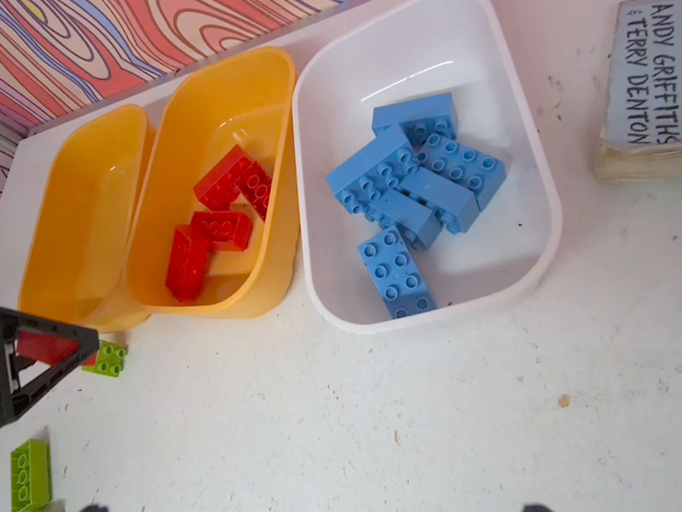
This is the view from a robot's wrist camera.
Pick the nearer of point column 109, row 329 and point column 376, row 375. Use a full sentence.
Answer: Looking at point column 109, row 329 and point column 376, row 375, what sits nearer the lens is point column 376, row 375.
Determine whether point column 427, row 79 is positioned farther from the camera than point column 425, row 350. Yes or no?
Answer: Yes
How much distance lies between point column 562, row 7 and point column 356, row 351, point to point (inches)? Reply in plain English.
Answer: Straight-line distance, point column 562, row 7 to point column 356, row 351: 12.2 inches.
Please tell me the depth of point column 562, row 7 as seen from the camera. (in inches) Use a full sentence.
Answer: In camera coordinates, point column 562, row 7 has a depth of 15.1 inches.
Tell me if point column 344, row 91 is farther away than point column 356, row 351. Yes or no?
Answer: Yes
